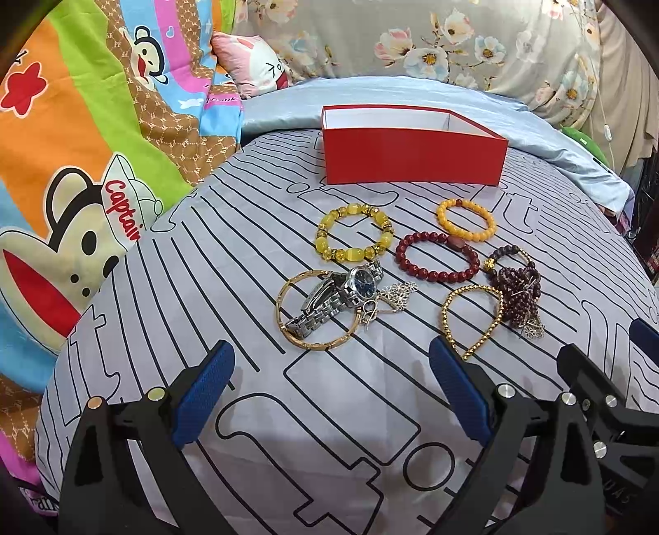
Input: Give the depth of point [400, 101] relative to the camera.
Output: ~20.9 in
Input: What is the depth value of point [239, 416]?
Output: ~4.3 in
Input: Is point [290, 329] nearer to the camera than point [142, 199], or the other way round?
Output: point [290, 329]
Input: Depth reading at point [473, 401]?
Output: ~2.6 in
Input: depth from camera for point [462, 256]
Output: ~7.3 in
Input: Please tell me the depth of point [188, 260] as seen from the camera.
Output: ~7.7 in
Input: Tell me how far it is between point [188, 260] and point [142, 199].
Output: ~5.0 in
